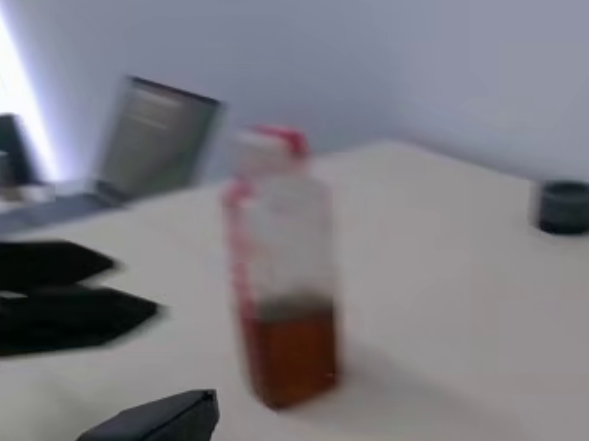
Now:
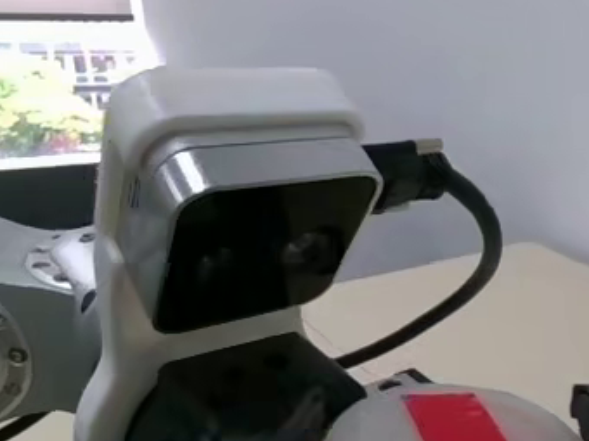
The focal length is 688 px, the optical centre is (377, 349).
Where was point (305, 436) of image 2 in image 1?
on the gripper
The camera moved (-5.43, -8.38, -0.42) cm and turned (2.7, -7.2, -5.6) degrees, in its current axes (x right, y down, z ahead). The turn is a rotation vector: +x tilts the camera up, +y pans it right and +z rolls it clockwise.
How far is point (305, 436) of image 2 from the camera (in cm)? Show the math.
In image 1: it moves with the camera, so can't triangulate
Depth by eye ≈ 8.4 cm
